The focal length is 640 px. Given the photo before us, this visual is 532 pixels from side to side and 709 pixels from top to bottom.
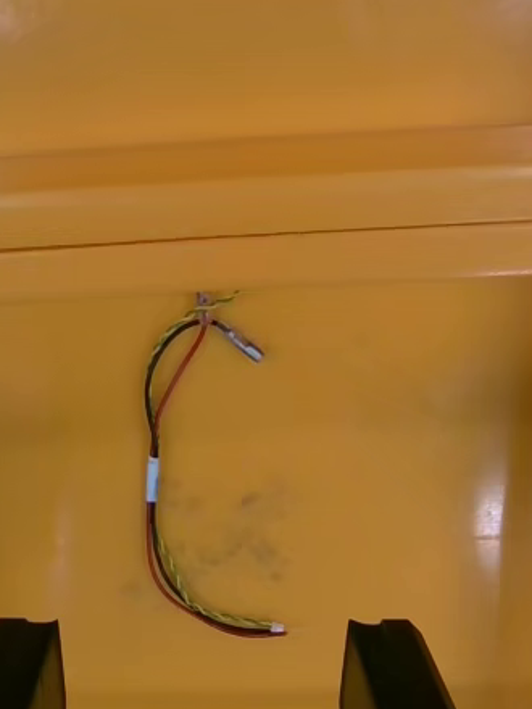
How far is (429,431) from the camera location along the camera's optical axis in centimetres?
26.8

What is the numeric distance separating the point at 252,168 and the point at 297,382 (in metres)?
0.100

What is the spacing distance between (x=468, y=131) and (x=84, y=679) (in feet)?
0.992

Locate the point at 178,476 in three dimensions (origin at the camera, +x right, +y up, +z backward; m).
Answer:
(-0.038, -0.052, -0.270)

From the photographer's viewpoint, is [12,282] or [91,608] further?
[91,608]

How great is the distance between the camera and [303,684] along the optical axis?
320 mm

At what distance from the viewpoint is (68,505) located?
0.274 meters

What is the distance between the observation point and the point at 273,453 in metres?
0.268

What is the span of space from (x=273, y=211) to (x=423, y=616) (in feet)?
0.735

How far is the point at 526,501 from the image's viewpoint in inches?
11.22

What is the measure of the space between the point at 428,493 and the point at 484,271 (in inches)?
5.26

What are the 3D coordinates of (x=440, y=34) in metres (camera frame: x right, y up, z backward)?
(0.058, 0.106, -0.211)

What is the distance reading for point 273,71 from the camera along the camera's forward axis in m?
0.211

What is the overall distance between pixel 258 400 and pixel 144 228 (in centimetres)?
11.0

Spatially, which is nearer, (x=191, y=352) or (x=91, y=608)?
(x=191, y=352)

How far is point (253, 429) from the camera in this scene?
0.864ft

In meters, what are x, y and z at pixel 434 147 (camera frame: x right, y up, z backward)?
(0.053, 0.066, -0.204)

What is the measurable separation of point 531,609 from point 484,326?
14.6 cm

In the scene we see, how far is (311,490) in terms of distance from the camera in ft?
0.907

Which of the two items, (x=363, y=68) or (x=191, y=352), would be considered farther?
(x=191, y=352)

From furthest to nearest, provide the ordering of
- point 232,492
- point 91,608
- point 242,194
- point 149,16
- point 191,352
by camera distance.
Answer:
point 91,608, point 232,492, point 191,352, point 149,16, point 242,194

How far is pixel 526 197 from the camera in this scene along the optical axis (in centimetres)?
16.9

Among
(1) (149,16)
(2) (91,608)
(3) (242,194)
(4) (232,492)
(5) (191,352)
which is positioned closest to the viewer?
(3) (242,194)
